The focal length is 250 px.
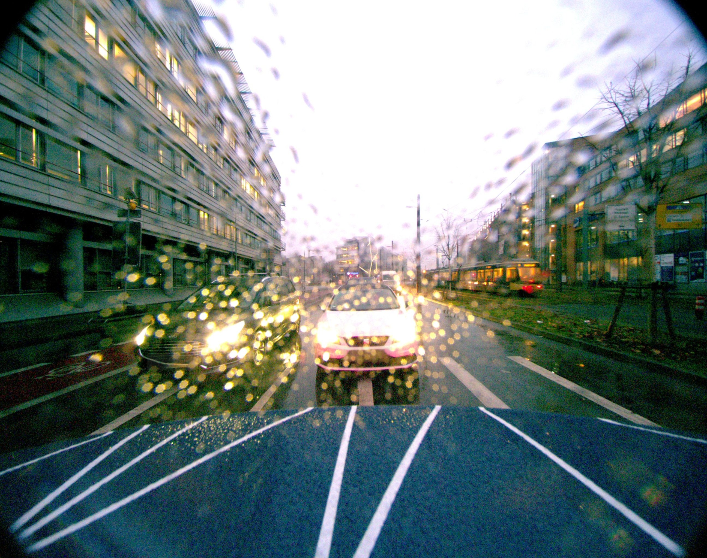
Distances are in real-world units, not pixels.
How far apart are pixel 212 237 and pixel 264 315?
793 inches

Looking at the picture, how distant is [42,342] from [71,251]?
5546 mm

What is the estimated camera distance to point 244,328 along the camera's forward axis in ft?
14.0

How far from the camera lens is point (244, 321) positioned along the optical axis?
4310 millimetres

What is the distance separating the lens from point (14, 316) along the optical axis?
8.97 metres

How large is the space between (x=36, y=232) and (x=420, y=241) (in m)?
23.9

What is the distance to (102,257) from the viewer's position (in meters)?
13.3

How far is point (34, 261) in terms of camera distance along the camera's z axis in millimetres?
10430

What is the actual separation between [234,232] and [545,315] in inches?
1073

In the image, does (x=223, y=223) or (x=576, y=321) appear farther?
(x=223, y=223)

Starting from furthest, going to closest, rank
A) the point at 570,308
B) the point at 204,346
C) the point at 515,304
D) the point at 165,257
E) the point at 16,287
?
the point at 165,257
the point at 515,304
the point at 570,308
the point at 16,287
the point at 204,346

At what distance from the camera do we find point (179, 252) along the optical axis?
19.2m

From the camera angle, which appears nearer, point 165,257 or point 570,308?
point 570,308

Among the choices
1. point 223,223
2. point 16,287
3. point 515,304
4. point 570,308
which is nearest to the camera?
point 16,287

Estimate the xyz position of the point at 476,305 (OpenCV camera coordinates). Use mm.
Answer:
(6798, 1326, 13858)

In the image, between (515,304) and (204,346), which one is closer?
(204,346)

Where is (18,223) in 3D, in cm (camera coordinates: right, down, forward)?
(-1316, -229, 971)

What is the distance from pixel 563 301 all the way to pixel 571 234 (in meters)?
43.4

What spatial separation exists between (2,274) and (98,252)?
12.4ft

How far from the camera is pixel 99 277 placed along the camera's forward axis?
13132 mm

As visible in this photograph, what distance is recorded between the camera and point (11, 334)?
8.08 meters

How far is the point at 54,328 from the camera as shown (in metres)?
9.07

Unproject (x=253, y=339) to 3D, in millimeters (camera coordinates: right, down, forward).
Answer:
(-1735, 978, 4238)
